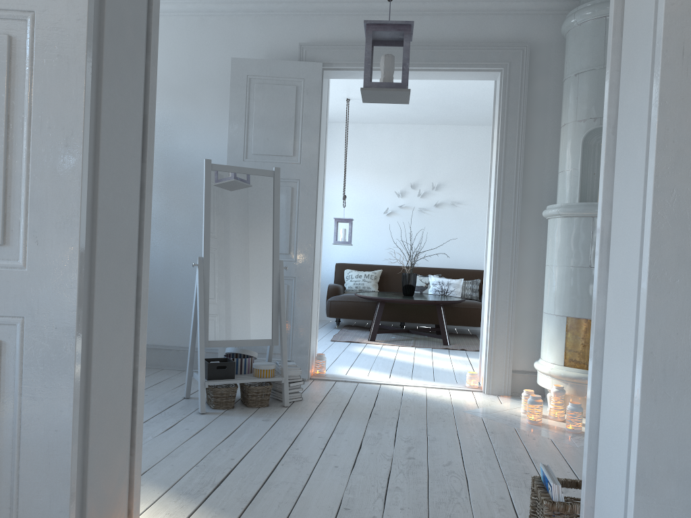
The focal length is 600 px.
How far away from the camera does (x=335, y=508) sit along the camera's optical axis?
7.38 feet

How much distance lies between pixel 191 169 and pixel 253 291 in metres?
1.40

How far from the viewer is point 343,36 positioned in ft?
14.6

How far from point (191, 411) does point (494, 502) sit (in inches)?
73.2

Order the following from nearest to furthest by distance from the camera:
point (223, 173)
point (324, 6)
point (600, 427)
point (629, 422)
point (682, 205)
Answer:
point (682, 205)
point (629, 422)
point (600, 427)
point (223, 173)
point (324, 6)

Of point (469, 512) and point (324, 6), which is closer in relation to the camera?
point (469, 512)

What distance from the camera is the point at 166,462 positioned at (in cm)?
264

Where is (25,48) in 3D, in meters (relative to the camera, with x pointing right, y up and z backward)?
(-0.75, 0.52, -1.41)

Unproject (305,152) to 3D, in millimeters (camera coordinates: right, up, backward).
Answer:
(-294, 859, -4384)

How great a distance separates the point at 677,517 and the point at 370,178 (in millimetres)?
7400

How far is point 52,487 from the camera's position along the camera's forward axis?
1.43 m

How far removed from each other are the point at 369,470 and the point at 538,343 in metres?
2.11

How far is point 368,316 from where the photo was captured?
24.5 feet

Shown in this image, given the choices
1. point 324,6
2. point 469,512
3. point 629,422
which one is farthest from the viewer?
point 324,6

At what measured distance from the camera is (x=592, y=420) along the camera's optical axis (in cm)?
160

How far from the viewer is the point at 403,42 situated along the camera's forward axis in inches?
107

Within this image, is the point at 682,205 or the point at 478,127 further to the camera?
the point at 478,127

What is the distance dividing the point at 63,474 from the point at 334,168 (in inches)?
288

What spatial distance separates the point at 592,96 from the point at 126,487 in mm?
3412

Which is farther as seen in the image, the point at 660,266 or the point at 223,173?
the point at 223,173

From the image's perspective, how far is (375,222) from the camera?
331 inches

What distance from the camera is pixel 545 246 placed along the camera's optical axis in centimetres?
428

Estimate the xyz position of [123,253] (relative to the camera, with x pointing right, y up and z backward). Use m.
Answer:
(-0.60, 0.05, -1.63)
